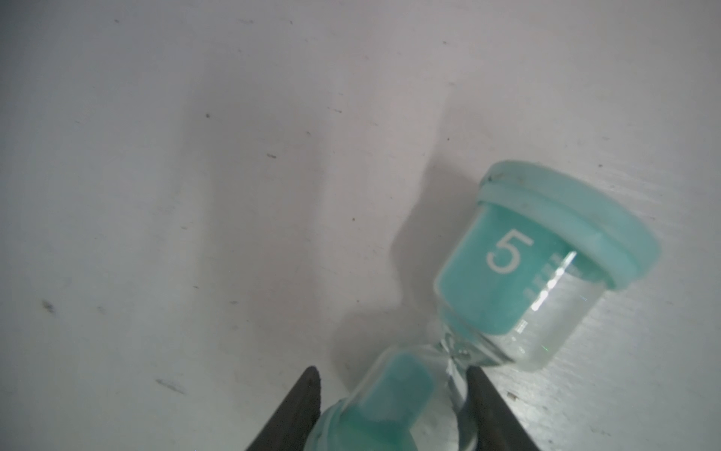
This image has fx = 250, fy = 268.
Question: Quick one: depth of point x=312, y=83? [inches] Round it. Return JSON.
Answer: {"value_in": 4}

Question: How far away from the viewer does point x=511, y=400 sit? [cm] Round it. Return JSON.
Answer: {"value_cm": 9}

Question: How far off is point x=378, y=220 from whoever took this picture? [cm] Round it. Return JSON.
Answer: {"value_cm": 10}

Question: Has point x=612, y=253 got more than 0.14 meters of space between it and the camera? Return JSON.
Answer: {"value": false}

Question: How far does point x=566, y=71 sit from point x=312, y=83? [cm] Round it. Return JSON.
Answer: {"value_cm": 9}

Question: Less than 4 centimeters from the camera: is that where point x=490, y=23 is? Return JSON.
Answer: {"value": false}

